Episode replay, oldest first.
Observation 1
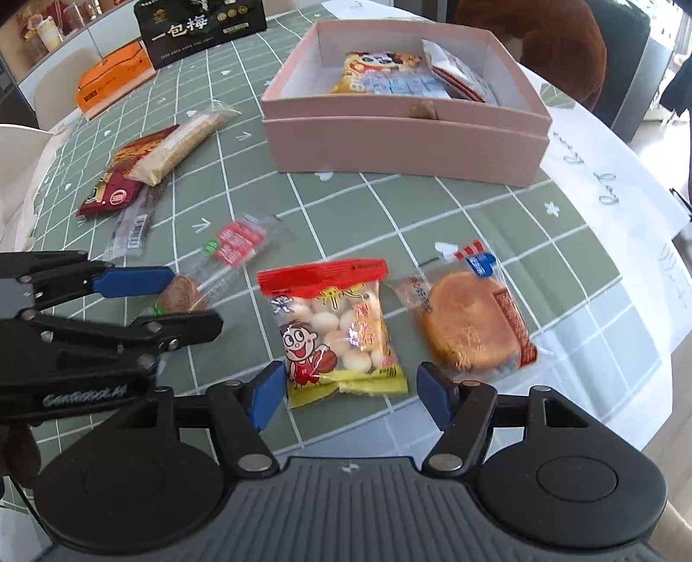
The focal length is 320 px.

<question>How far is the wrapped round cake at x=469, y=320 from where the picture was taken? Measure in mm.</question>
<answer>153mm</answer>
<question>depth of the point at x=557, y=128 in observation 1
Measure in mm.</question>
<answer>249mm</answer>
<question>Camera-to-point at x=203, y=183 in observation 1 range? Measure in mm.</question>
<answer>242mm</answer>
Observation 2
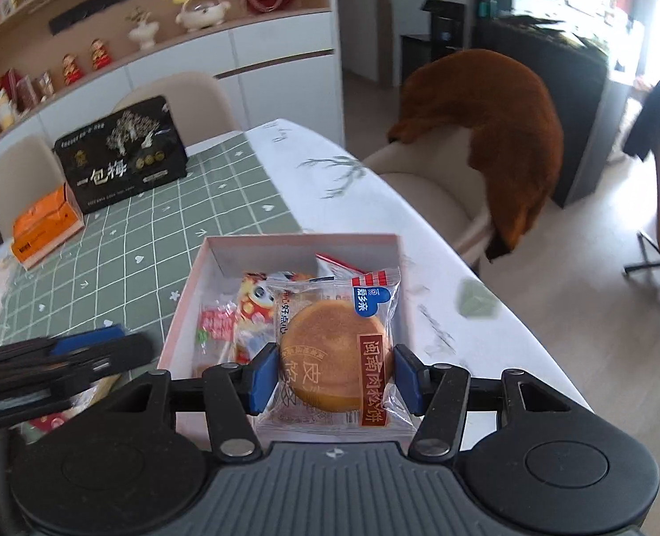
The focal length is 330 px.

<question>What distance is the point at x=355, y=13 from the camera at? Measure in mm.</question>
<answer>2515mm</answer>
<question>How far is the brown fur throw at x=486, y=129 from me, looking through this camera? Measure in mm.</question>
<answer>682mm</answer>
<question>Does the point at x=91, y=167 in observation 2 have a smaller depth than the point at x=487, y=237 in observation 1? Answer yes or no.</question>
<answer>no</answer>
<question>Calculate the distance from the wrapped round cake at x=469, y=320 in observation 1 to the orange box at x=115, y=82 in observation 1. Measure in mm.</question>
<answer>638mm</answer>
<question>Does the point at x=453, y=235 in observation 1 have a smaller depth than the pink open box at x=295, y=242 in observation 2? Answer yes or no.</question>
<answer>yes</answer>
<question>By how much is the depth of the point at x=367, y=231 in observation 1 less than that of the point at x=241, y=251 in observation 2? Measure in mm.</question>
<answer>121mm</answer>
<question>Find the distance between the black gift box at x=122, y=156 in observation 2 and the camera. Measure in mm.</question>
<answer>470mm</answer>
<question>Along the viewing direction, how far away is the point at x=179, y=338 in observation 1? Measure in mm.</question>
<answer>139mm</answer>
